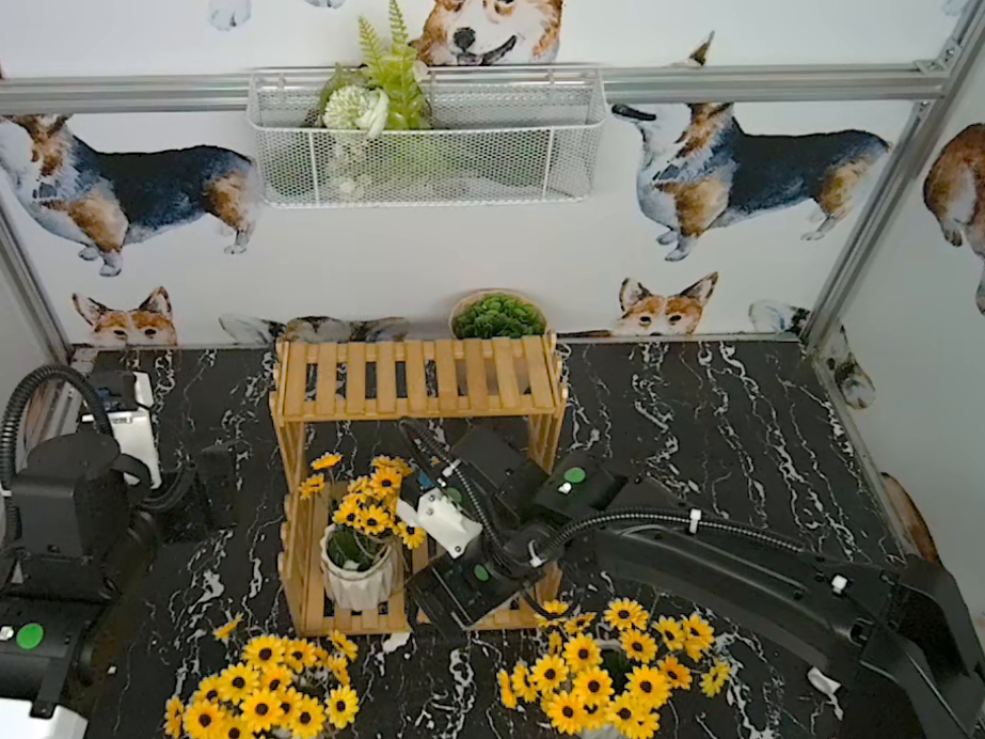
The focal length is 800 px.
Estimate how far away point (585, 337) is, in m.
1.28
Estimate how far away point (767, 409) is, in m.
1.16
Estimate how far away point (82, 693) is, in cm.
48.1
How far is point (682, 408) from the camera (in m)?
1.17
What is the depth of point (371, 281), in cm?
120.6
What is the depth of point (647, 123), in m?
1.01
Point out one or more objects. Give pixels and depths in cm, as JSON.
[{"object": "green fern white flower", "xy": [376, 95], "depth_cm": 83.1}, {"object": "pink pot green plant", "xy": [486, 313], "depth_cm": 111.2}]
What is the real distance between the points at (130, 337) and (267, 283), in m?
0.25
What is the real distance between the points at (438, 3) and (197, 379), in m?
0.62
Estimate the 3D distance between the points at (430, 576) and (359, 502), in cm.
15.7
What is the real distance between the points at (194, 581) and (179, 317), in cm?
44.5
